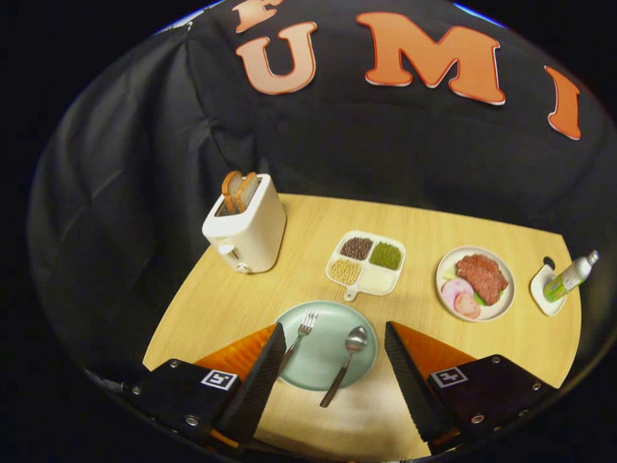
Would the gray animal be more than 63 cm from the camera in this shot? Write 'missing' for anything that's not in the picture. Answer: missing
Can you tell how far the spoon is from the camera? I need it in cm. Write 'missing' for anything that's not in the picture. Answer: It's about 30.6 cm away.
Looking at this photo, what's the depth of the white toaster? I need it in cm. Write 'missing' for anything that's not in the picture. Answer: Around 39.9 cm.
Distance from camera to the spot at pixel <261, 139> minus distance to the fork located at <301, 333>: what is it? I need it in cm. Write 'missing' for anything that's not in the picture. Answer: My estimate is 32.6 cm.
At which pixel can you see the table, and how far away, in cm? Write 'missing' for anything that's not in the picture. Answer: <226, 301>, 46.5 cm
